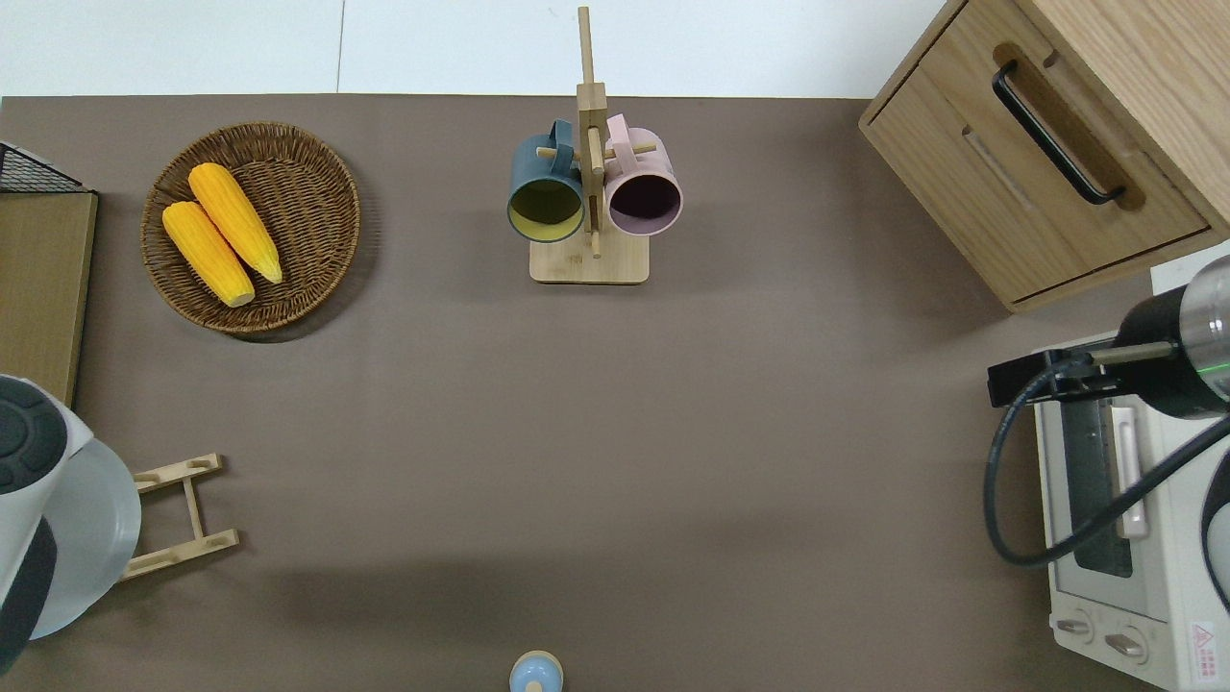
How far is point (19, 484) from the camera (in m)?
0.342
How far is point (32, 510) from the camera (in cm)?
35.9
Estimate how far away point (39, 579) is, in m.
0.372
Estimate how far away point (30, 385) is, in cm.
36.8
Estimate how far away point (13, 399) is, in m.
0.355
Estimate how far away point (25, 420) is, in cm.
35.5
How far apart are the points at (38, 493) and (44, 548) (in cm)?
4.6
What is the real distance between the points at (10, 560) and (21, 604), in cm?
2.6
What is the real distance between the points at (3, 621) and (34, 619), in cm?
1.9
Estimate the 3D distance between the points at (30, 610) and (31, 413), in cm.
10.9
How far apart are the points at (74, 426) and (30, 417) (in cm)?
16.4
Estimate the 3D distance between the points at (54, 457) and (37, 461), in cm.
0.8
